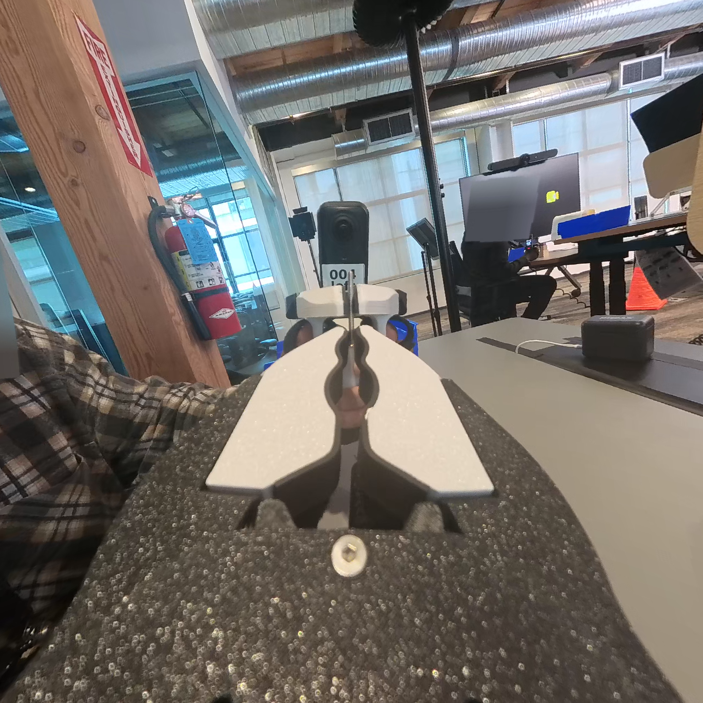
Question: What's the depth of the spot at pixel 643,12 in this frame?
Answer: The range from the camera to the spot at pixel 643,12 is 288.5 centimetres.

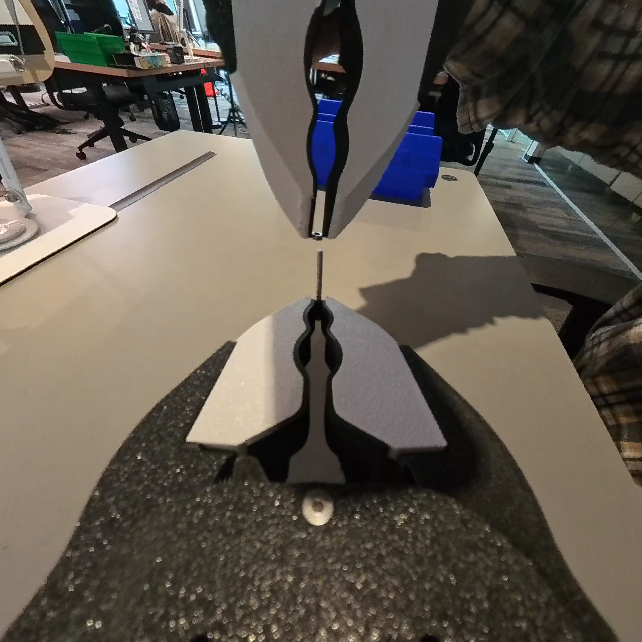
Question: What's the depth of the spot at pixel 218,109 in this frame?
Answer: The range from the camera to the spot at pixel 218,109 is 370.0 centimetres.

